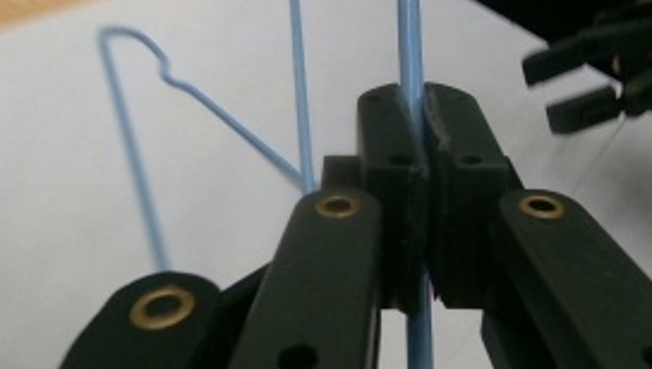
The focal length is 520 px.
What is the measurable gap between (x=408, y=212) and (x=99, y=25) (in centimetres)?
40.3

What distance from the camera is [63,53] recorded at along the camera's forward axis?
1.287 ft

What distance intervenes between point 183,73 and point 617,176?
345 millimetres

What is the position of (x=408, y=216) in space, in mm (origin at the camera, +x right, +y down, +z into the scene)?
(14, 6, 88)

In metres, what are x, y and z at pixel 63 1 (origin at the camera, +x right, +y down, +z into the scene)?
(-0.225, -0.159, 0.466)

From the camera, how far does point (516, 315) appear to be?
7.6 cm

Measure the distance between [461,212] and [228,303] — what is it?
0.040 metres

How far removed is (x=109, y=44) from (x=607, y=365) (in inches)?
16.65

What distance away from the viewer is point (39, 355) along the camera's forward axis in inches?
10.03

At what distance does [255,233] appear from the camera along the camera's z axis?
0.314m

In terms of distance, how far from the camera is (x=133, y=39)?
41.3cm

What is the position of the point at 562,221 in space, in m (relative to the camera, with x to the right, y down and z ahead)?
(0.035, 0.006, 0.074)

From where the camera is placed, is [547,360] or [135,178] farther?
[135,178]

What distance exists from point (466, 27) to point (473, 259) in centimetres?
46.0

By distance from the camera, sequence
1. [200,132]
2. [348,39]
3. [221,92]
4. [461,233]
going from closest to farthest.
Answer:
[461,233] < [200,132] < [221,92] < [348,39]

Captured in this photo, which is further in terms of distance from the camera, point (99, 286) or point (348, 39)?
point (348, 39)

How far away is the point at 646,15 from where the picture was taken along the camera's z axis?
319 millimetres

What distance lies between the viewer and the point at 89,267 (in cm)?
28.7

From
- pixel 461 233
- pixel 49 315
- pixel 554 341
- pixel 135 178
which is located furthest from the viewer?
pixel 135 178

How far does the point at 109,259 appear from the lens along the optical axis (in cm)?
29.0

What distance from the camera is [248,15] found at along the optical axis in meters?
0.457

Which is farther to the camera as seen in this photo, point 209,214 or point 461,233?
point 209,214

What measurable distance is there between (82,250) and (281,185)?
0.387 ft
